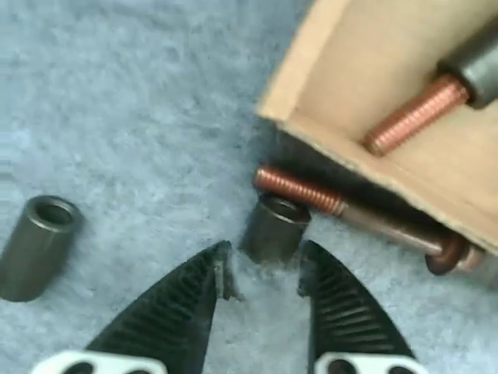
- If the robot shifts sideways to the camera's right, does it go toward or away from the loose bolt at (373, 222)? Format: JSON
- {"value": "toward"}
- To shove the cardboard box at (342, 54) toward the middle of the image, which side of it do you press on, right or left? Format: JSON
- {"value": "right"}
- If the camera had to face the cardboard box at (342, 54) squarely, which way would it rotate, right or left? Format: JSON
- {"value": "right"}
